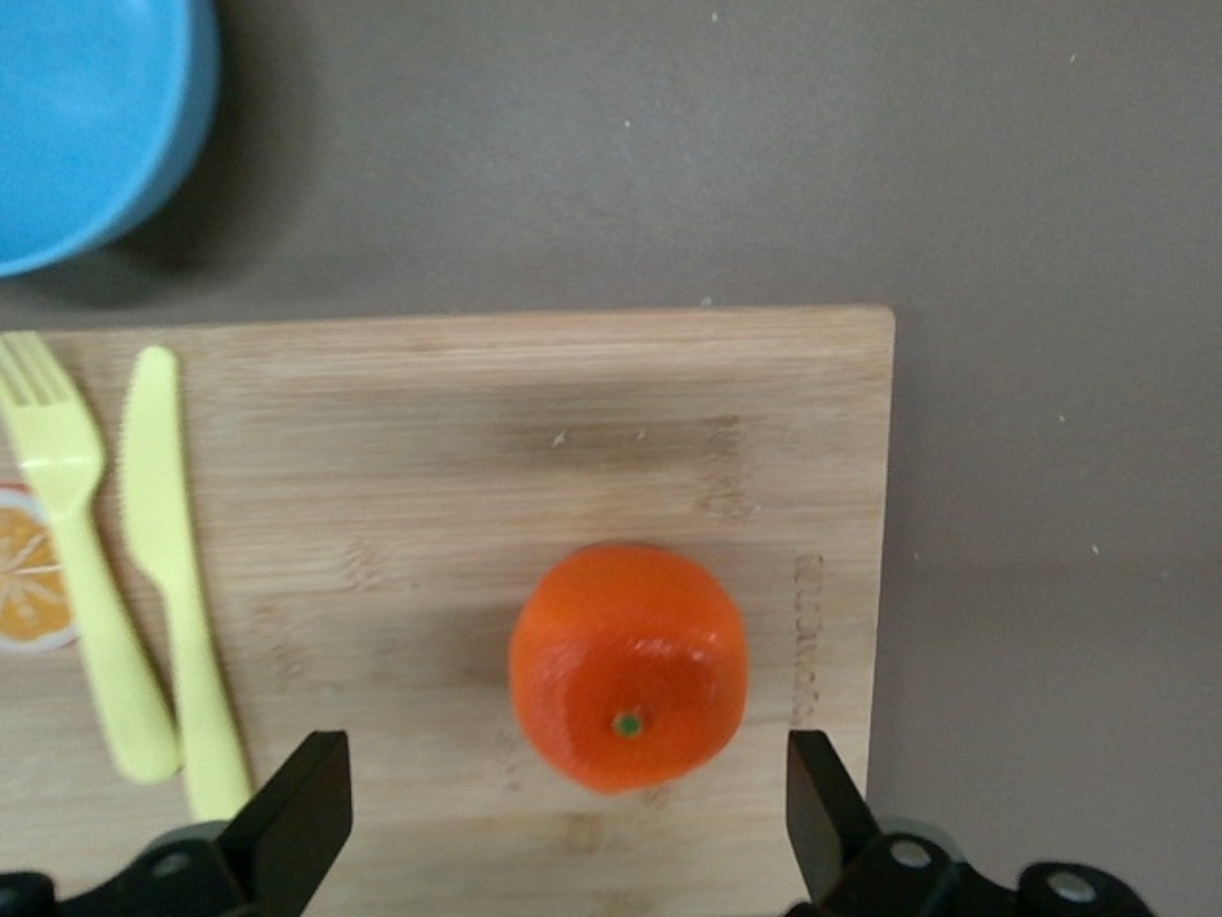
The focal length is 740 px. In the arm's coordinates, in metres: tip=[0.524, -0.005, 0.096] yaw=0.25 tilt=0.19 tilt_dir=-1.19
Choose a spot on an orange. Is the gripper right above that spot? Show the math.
Orange: pixel (631, 640)
Going straight down, the gripper lands at: (575, 647)
Offset right in the picture ≈ 0.016 m
Offset up in the picture ≈ 0.002 m
Picture right, in the arm's axes = (cos(yaw), sin(yaw)) = (cos(0.25), sin(0.25)) = (0.969, 0.247)
Picture up, in the arm's axes = (-sin(yaw), cos(yaw)) = (-0.247, 0.969)
Move = offset right * picture right + offset up * picture up = 0.016 * (0.969, 0.247) + 0.002 * (-0.247, 0.969) = (0.015, 0.006) m
New position = tip + move = (0.524, -0.005) + (0.015, 0.006) = (0.539, 0.001) m
Length of the move = sqrt(0.015^2 + 0.006^2) = 0.016 m
Lined up (within 0.02 m)? 0.016 < 0.02, so yes
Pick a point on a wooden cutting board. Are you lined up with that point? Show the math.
Wooden cutting board: pixel (396, 472)
Going straight down, the gripper lands at: (575, 647)
Offset right in the picture ≈ -0.059 m
Offset up in the picture ≈ 0.038 m
Picture right, in the arm's axes = (cos(yaw), sin(yaw)) = (cos(0.25), sin(0.25)) = (0.969, 0.247)
Picture up, in the arm's axes = (-sin(yaw), cos(yaw)) = (-0.247, 0.969)
Move = offset right * picture right + offset up * picture up = -0.059 * (0.969, 0.247) + 0.038 * (-0.247, 0.969) = (-0.067, 0.022) m
New position = tip + move = (0.524, -0.005) + (-0.067, 0.022) = (0.457, 0.017) m
Length of the move = sqrt((-0.067)^2 + 0.022^2) = 0.071 m
Lined up (within 0.02 m)? 0.071 >= 0.02, so no
